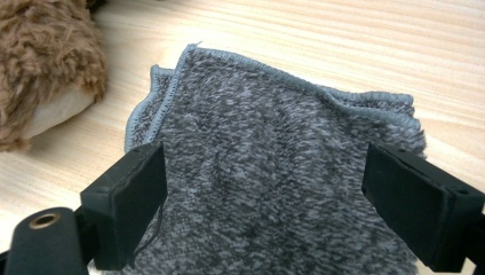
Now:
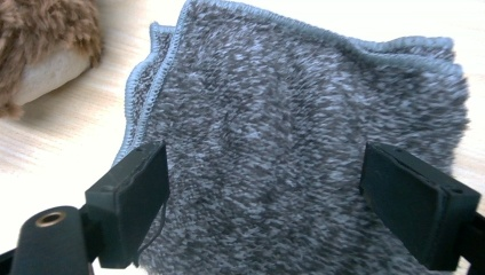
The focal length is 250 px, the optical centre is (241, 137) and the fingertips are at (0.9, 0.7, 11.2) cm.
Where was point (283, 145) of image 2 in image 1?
[267, 183]
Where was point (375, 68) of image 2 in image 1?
[349, 117]
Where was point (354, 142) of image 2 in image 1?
[329, 183]
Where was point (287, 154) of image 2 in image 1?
[271, 191]
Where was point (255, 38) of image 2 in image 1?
[245, 85]
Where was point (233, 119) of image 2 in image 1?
[223, 159]
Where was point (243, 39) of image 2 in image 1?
[234, 85]
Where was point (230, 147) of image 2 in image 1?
[219, 184]
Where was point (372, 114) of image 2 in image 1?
[346, 156]
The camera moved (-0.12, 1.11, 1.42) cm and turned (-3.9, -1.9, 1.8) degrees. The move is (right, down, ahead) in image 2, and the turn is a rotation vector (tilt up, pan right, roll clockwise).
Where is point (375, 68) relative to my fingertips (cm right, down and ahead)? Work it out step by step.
Match in image 1: (349, 117)
Lens distortion: small
Corrected for the turn = (349, 117) rotated by (3.9, 1.9, -1.8) degrees = (359, 96)
Shift in y = 96 − 68 = 28 px
Pixels from centre = 96 − 137 = -41 px
Depth = (focal length × move down − pixels from centre × move ahead) / shift = (250 × 1.11 − (-41) × 1.42) / 28 = (277.5 − (-58.22)) / 28 = 335.72 / 28 = 12.0 cm
Right of the camera = (x − centre x) × depth / focal length = (375 − 241) × 12.0 / 250 = 6.4 cm
Down from the camera = (y − centre y) × depth / focal length = (68 − 137) × 12.0 / 250 = -3.3 cm
From the fingertips = (right, down, depth) − fingertips = (6.4, -3.3, 12.0) − (0.9, 0.7, 11.2) = (5.5, -4.0, 0.8) cm
Between the fingers? no
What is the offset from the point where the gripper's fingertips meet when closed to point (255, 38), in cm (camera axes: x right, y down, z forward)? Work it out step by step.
Match in image 1: (245, 85)
Lens distortion: small
Corrected for the turn = (245, 85) rotated by (3.9, 1.9, -1.8) degrees = (252, 67)
Shift in y = 67 − 38 = 29 px
Pixels from centre = 67 − 137 = -70 px
Depth = (focal length × move down − pixels from centre × move ahead) / shift = (250 × 1.11 − (-70) × 1.42) / 29 = (277.5 − (-99.4)) / 29 = 376.9 / 29 = 13.0 cm
Right of the camera = (x − centre x) × depth / focal length = (255 − 241) × 13.0 / 250 = 0.7 cm
Down from the camera = (y − centre y) × depth / focal length = (38 − 137) × 13.0 / 250 = -5.1 cm
From the fingertips = (right, down, depth) − fingertips = (0.7, -5.1, 13.0) − (0.9, 0.7, 11.2) = (-0.2, -5.8, 1.8) cm
Between the fingers? no
